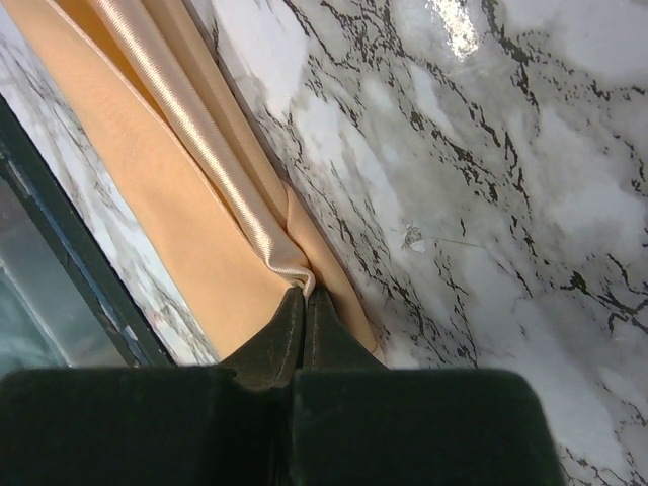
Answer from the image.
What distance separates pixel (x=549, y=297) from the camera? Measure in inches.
That's 3.9 in.
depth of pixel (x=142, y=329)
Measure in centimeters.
Its depth is about 35.4 cm.
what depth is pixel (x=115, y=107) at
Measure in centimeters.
Estimated at 16.2 cm.
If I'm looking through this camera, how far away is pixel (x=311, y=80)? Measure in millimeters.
It's 114 mm away.
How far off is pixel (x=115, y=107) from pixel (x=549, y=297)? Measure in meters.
~0.171 m
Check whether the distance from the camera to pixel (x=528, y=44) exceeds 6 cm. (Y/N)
Y.
